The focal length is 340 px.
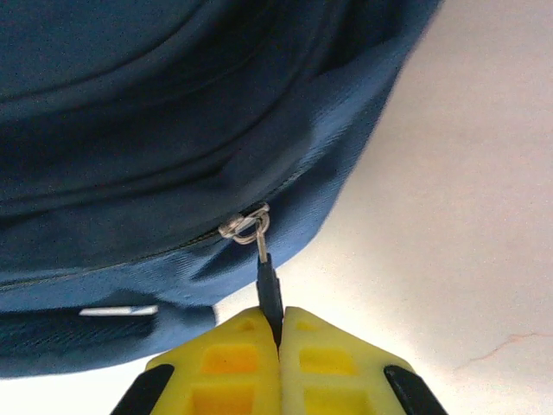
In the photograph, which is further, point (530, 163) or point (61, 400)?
point (61, 400)

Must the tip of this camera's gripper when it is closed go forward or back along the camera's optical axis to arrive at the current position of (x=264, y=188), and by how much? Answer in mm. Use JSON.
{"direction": "forward", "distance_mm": 25}

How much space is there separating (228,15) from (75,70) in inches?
2.58

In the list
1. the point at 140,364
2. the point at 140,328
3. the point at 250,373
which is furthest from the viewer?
the point at 140,364

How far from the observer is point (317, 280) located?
160 mm

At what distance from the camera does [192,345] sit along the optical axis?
7.2cm

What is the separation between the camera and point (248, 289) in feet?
0.531

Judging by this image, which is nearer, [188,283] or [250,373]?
[250,373]

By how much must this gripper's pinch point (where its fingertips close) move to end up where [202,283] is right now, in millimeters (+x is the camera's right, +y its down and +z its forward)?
(-31, -2, 46)

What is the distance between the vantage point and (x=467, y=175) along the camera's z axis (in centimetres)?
14.0

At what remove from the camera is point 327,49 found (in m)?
0.119

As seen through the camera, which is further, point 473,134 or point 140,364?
point 140,364

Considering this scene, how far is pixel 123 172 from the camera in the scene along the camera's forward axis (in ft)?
0.444

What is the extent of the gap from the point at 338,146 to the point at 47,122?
4.76 inches

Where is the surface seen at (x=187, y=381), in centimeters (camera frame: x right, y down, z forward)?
(-1.5, 3.1, 5.9)

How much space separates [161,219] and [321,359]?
80 millimetres

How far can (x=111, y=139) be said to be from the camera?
0.140 m

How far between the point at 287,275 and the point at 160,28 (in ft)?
0.386

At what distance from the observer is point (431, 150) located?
142 mm

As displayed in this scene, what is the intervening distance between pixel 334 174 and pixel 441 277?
7.1cm

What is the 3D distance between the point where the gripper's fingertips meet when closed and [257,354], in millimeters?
25

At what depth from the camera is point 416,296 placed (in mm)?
153

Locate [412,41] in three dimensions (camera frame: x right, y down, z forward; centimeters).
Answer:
(4.7, -5.6, 11.4)

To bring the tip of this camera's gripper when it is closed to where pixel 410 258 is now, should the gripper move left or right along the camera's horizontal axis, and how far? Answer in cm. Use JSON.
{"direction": "right", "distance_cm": 6.0}

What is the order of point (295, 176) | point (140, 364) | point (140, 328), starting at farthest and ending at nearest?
point (140, 364) > point (140, 328) > point (295, 176)

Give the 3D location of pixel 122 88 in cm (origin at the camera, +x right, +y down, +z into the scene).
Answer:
(-6.2, -4.8, 13.7)

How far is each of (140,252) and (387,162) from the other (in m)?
0.107
